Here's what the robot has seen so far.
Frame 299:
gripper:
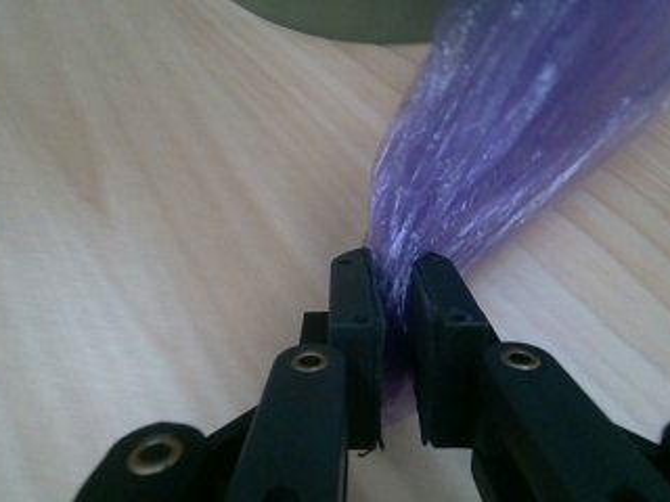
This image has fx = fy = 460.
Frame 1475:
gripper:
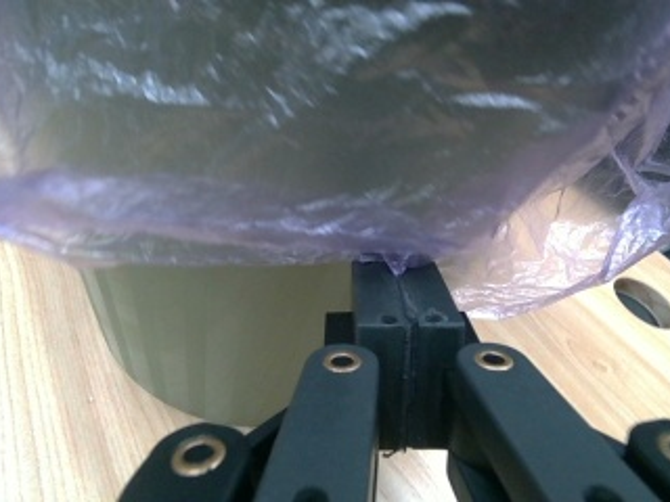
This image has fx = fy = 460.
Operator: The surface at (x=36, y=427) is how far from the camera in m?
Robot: 0.179
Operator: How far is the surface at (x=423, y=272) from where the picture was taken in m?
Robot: 0.099
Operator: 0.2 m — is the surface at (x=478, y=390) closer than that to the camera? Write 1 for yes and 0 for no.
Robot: 1
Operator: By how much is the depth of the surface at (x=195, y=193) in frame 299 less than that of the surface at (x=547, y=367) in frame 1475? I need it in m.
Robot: 0.127
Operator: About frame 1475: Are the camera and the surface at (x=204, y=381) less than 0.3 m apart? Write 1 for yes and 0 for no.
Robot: 1
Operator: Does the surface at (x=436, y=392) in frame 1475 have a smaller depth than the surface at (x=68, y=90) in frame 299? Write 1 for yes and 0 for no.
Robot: 1
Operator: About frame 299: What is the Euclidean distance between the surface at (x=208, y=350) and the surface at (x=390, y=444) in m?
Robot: 0.050
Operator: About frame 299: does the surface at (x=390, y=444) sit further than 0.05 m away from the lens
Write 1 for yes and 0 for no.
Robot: 1
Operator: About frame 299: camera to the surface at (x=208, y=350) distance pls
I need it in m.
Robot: 0.116
